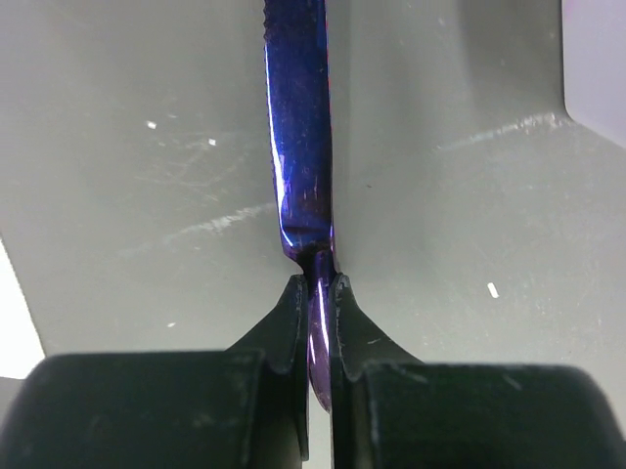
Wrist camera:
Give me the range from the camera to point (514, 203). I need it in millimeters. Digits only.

135

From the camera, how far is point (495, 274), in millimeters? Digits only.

150

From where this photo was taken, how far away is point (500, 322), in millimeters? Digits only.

162

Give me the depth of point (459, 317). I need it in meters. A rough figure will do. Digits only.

0.16

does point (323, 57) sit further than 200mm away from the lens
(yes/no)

no

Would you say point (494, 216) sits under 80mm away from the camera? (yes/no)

no

